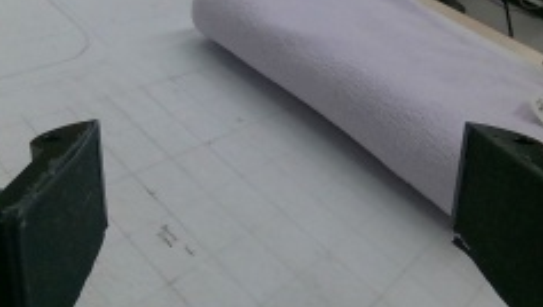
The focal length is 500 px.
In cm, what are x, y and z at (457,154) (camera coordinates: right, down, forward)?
(7.7, 0.0, 21.4)

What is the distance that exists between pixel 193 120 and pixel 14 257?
0.171 meters

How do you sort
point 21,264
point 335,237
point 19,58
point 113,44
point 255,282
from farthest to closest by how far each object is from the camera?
point 113,44
point 19,58
point 335,237
point 255,282
point 21,264

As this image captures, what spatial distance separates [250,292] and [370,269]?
51mm

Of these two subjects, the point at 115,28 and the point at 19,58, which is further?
the point at 115,28

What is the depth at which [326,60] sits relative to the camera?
0.791 ft

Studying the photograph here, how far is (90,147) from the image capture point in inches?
3.49

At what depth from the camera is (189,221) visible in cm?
18.4

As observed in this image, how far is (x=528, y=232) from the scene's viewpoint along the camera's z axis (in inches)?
3.26

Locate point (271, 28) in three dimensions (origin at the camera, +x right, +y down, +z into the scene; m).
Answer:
(0.000, -0.064, 0.252)

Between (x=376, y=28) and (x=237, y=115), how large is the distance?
0.375 ft

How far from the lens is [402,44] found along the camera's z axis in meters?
0.296

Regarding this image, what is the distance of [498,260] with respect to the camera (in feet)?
0.298

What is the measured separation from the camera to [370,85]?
23.3 cm

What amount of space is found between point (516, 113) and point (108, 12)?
0.761 feet

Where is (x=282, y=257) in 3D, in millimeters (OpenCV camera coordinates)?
(4, 38, 185)

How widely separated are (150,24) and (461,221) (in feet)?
0.776

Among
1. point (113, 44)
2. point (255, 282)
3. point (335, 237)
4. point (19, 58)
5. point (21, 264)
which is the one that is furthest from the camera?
point (113, 44)

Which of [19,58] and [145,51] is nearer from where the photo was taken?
[19,58]

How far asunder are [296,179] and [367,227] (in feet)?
0.118

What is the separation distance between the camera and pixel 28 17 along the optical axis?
10.18 inches

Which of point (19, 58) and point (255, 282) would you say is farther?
point (19, 58)

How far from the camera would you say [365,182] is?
236 mm
